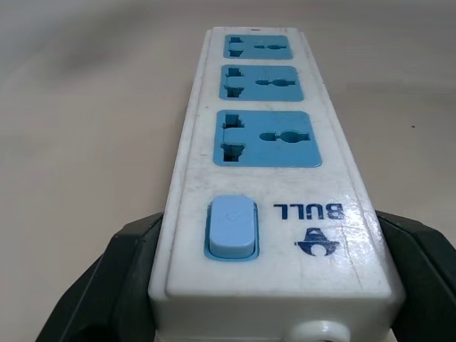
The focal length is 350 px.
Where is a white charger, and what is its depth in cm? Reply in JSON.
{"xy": [274, 268], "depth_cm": 7.7}
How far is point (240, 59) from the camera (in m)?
0.161
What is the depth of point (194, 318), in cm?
7.8
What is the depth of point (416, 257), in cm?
7.2
